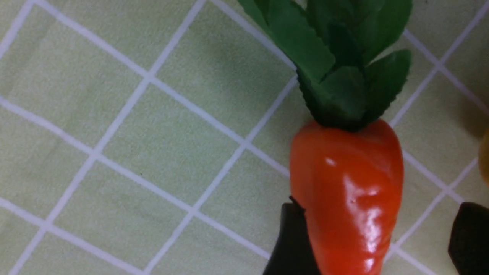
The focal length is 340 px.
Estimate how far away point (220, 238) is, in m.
0.16
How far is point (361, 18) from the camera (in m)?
0.12
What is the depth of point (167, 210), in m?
0.15
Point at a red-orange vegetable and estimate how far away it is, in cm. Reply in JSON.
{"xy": [345, 191], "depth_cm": 11.4}
